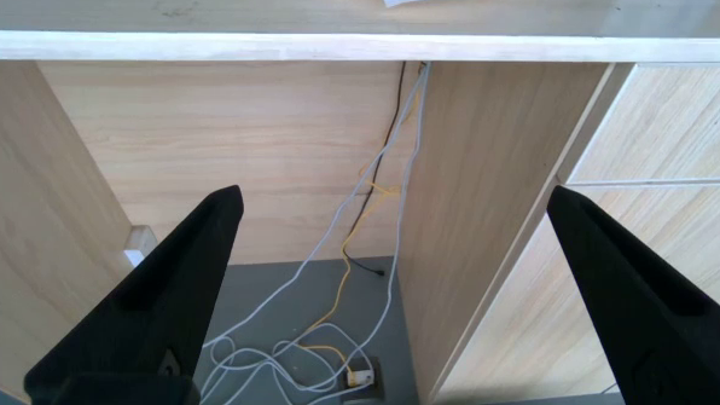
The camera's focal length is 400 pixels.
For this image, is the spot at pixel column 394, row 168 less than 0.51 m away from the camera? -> Nope.
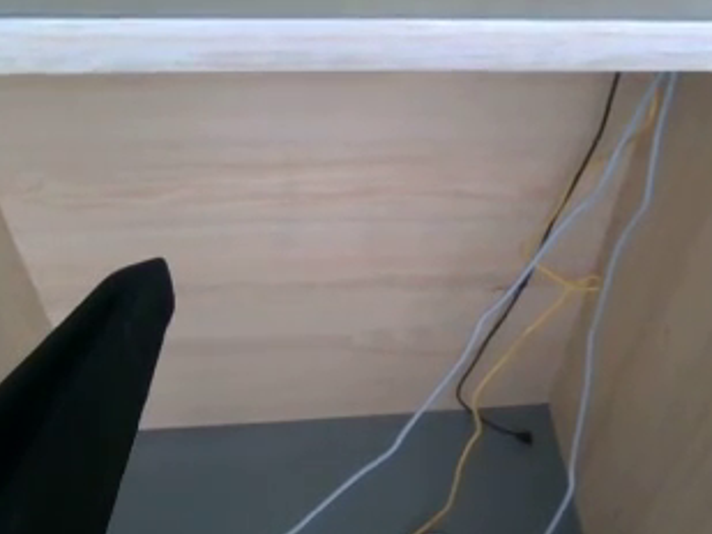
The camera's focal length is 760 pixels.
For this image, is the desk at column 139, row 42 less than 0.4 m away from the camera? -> Yep.
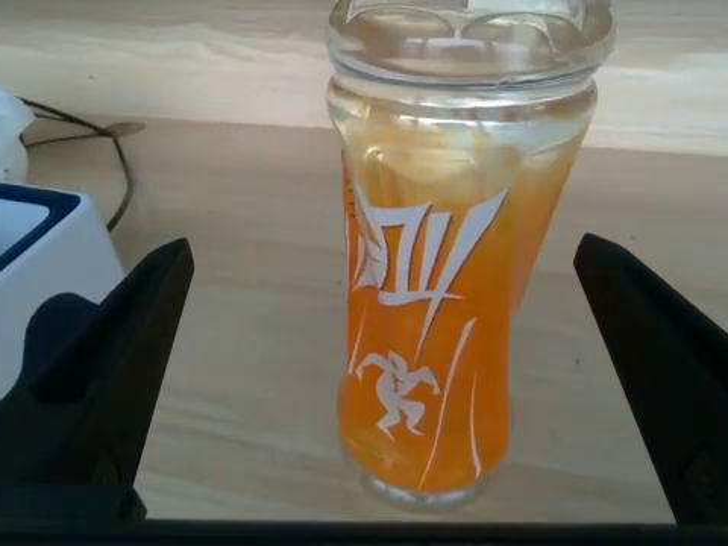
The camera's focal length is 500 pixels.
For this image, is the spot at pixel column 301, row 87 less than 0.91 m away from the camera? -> Yep.
